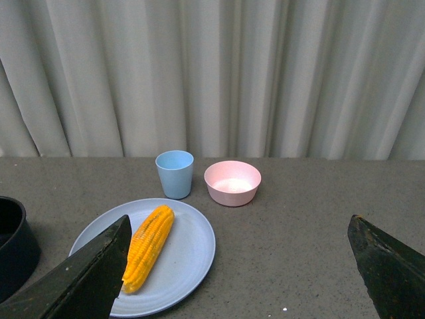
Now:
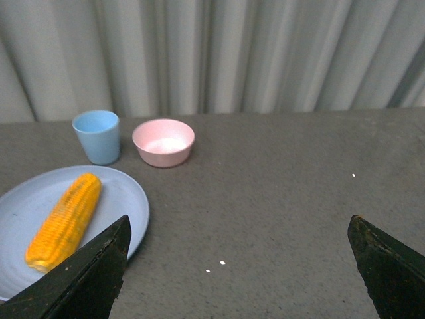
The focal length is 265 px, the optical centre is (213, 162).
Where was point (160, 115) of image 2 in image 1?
[228, 157]
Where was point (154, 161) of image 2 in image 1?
[221, 200]
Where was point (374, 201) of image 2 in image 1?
out of view
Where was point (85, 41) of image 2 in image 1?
[171, 92]
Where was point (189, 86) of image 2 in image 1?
[258, 131]
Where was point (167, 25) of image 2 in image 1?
[241, 78]
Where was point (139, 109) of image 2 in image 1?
[209, 150]
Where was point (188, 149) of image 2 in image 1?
[254, 191]
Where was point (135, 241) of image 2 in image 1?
[201, 274]
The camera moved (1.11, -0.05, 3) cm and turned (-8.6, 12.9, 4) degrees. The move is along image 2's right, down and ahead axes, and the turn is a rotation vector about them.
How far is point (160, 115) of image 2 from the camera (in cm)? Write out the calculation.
Match in image 1: (228, 157)
Lens distortion: small
Corrected for the turn = (228, 157) rotated by (8.6, -12.9, -4) degrees = (166, 117)
Parallax in x = 166 - 160 = 6 px, too small to triangulate
Estimated depth: about 68.0 cm
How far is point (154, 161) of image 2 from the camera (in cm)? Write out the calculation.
Match in image 1: (221, 200)
Lens distortion: small
Corrected for the turn = (221, 200) rotated by (8.6, -12.9, -4) degrees = (162, 162)
Parallax in x = 162 - 154 = 8 px, too small to triangulate
Estimated depth: about 49.6 cm
